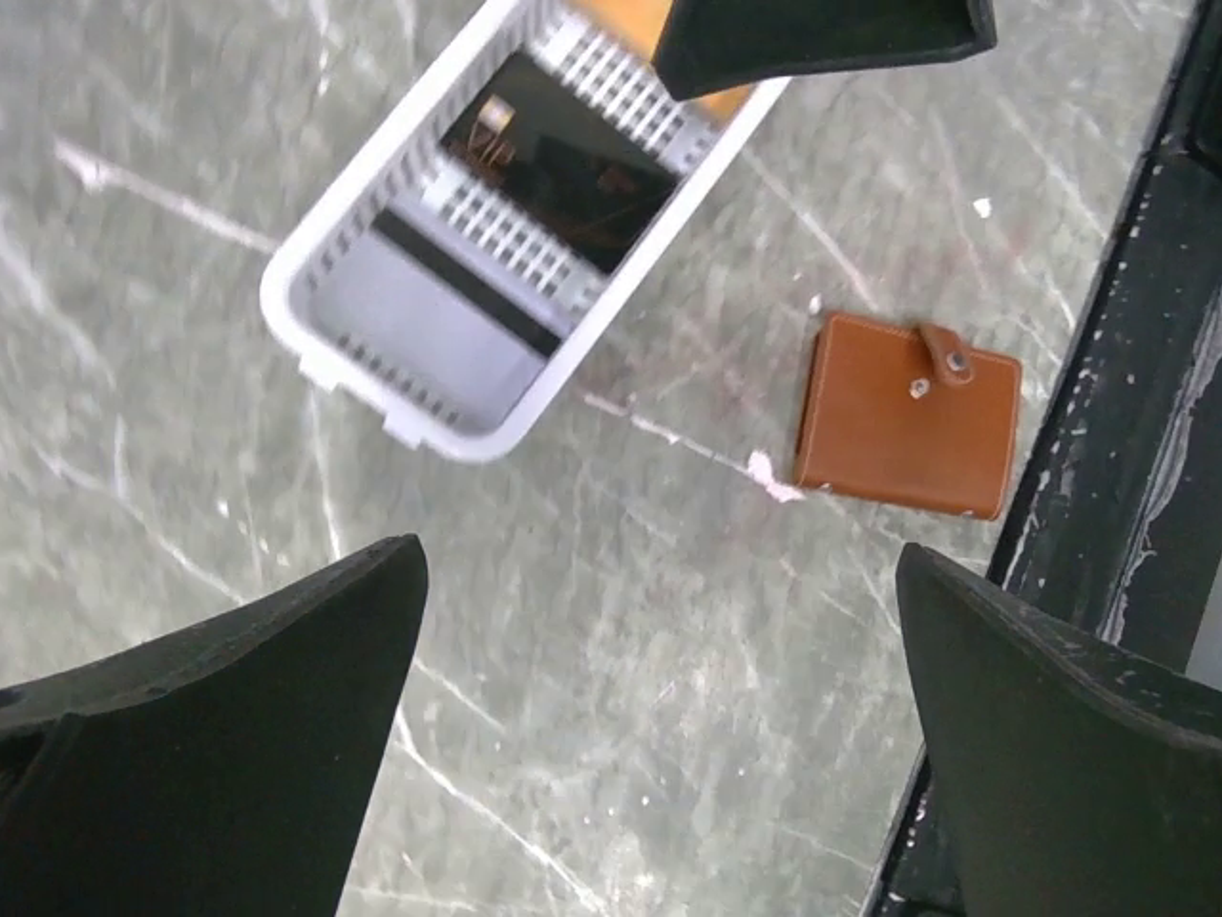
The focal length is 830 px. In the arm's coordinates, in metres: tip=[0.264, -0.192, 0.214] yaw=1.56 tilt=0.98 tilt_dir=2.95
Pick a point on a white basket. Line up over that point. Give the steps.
White basket: pixel (365, 344)
Where the gripper would land: (554, 539)
Error right in the picture ≈ -0.077 m
Error up in the picture ≈ 0.075 m
Picture right, in the arm's axes = (cos(yaw), sin(yaw)) = (cos(1.56), sin(1.56)) = (0.011, 1.000)
Picture up, in the arm's axes = (-sin(yaw), cos(yaw)) = (-1.000, 0.011)
Move = error right × picture right + error up × picture up = -0.077 × (0.011, 1.000) + 0.075 × (-1.000, 0.011) = (-0.076, -0.076) m
New position = tip + move = (0.264, -0.192) + (-0.076, -0.076) = (0.188, -0.268) m
Distance to move = √((-0.076)² + (-0.076)²) = 0.107 m
Lined up already (within 0.02 m)? 0.107 ≥ 0.02, so no
